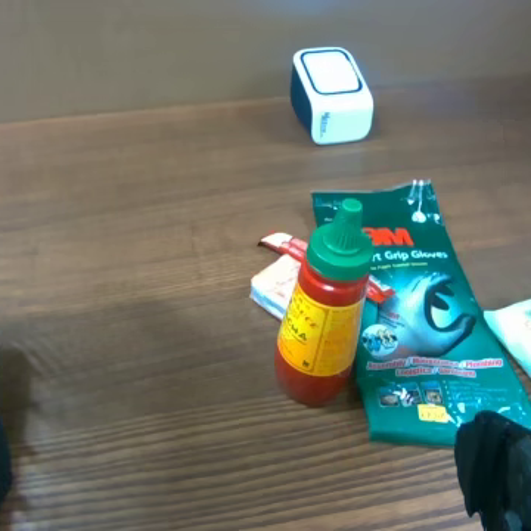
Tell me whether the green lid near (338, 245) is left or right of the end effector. That's right.
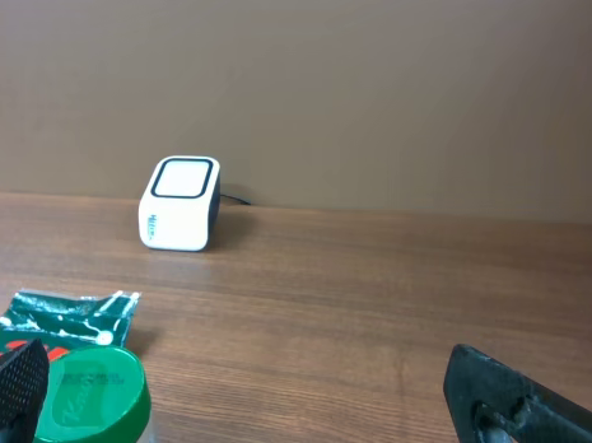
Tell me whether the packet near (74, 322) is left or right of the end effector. That's left.
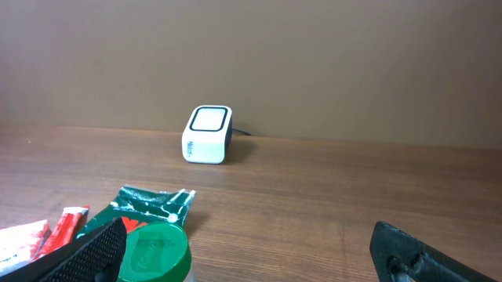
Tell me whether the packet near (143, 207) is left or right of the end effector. That's left.
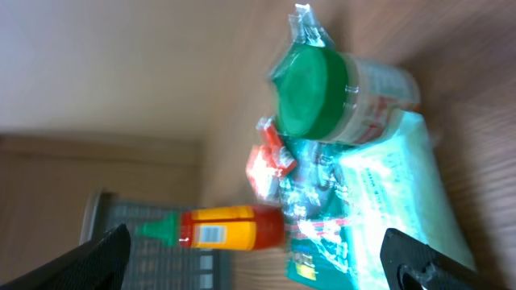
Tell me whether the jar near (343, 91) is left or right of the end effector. That's right.
